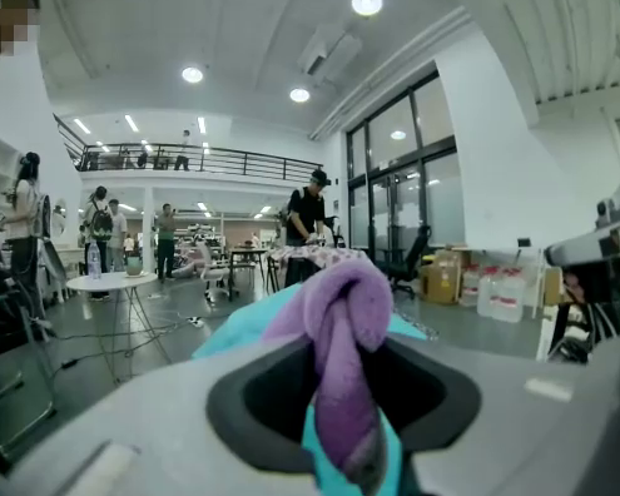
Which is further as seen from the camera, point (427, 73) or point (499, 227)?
point (427, 73)

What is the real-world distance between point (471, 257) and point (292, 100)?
6906mm

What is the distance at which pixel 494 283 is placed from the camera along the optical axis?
58.08 inches

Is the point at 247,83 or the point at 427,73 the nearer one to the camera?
the point at 427,73

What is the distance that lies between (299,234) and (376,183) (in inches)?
136.89

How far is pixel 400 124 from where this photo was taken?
380.7cm

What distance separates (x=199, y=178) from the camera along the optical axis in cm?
488.8

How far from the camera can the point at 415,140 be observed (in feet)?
11.404

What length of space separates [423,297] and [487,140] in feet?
8.753

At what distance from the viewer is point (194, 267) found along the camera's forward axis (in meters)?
4.875

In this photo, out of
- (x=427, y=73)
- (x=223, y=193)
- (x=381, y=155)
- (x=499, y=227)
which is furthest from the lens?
(x=223, y=193)

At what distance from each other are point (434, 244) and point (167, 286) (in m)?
5.475

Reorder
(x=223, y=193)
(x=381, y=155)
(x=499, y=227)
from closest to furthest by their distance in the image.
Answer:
(x=499, y=227)
(x=381, y=155)
(x=223, y=193)

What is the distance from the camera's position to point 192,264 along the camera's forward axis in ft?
15.122

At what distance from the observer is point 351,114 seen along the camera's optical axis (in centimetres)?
472.6

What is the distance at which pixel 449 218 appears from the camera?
2.991 meters

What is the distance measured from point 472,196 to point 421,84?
3.094m

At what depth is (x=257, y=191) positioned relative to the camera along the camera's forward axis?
564.0 cm

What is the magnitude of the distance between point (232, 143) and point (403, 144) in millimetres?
5234

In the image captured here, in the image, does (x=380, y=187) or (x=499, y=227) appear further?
(x=380, y=187)

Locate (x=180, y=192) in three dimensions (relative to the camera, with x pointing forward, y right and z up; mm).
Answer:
(5104, -3921, 1618)

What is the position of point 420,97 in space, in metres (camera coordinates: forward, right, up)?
(3.142, 2.442, 3.503)

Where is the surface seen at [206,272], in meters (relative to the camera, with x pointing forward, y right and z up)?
(2.691, -1.553, -0.370)
